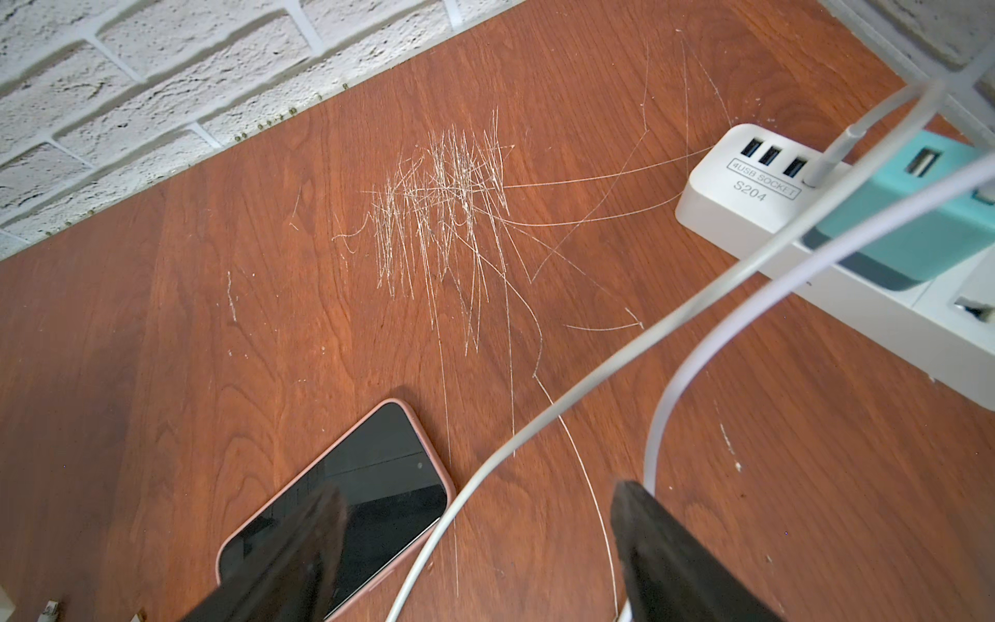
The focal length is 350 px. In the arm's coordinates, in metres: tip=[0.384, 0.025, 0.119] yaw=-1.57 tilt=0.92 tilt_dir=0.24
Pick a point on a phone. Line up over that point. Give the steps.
Phone: pixel (385, 469)
Going straight down, the gripper lands at: (539, 490)
Error right in the picture ≈ -0.093 m
Error up in the picture ≈ 0.009 m
Picture right, in the arm's axes = (cos(yaw), sin(yaw)) = (cos(-1.57), sin(-1.57)) = (0.001, -1.000)
Picture up, in the arm's axes = (-sin(yaw), cos(yaw)) = (1.000, 0.001)
Move = error right · picture right + error up · picture up = -0.093 · (0.001, -1.000) + 0.009 · (1.000, 0.001) = (0.009, 0.093) m
Target = tip + move = (0.384, 0.025) + (0.009, 0.093) = (0.393, 0.118) m
Distance to move = √(0.009² + 0.093²) = 0.093 m
Lined up before moving (within 0.02 m)? 0.093 ≥ 0.02, so no
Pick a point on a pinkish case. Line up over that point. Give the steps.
Pinkish case: pixel (430, 450)
Going straight down, the gripper lands at: (539, 490)
Error right in the picture ≈ -0.064 m
Error up in the picture ≈ 0.019 m
Picture right, in the arm's axes = (cos(yaw), sin(yaw)) = (cos(-1.57), sin(-1.57)) = (0.001, -1.000)
Picture up, in the arm's axes = (-sin(yaw), cos(yaw)) = (1.000, 0.001)
Move = error right · picture right + error up · picture up = -0.064 · (0.001, -1.000) + 0.019 · (1.000, 0.001) = (0.019, 0.064) m
Target = tip + move = (0.384, 0.025) + (0.019, 0.064) = (0.403, 0.089) m
Distance to move = √(0.019² + 0.064²) = 0.067 m
Lined up before moving (within 0.02 m)? 0.067 ≥ 0.02, so no
